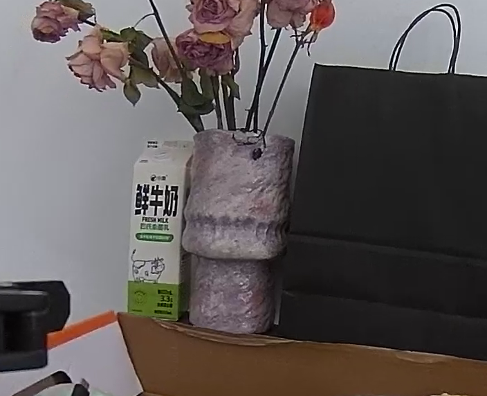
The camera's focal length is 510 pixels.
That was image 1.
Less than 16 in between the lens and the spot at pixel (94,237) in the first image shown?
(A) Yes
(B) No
B
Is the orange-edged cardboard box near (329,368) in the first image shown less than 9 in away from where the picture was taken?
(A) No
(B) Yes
A
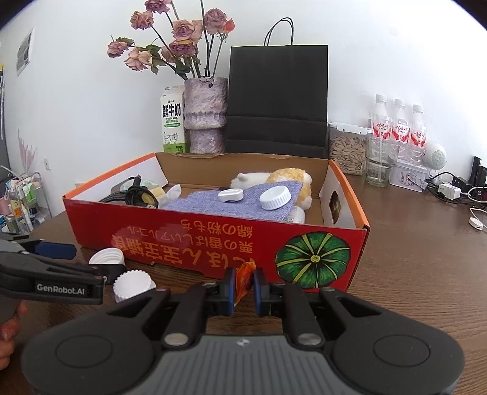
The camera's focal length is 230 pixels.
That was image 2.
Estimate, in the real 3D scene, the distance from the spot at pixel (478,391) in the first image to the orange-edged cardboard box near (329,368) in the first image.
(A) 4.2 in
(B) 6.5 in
A
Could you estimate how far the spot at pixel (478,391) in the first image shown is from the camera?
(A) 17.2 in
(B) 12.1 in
B
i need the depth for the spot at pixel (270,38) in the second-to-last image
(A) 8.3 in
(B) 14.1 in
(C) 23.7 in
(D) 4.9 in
C
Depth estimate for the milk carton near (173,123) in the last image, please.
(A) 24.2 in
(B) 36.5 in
A
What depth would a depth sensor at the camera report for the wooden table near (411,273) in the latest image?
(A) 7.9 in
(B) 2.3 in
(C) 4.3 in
A
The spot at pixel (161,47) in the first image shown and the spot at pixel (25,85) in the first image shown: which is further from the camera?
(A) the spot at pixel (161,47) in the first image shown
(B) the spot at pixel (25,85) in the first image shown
B
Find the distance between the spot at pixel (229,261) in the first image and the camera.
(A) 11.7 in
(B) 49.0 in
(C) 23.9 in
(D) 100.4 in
C
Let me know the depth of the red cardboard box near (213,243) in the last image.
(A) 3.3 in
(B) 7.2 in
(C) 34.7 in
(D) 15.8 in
B
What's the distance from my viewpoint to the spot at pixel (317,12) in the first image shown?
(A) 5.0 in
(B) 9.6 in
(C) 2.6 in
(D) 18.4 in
D
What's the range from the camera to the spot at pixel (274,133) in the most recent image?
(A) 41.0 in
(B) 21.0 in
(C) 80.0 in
B
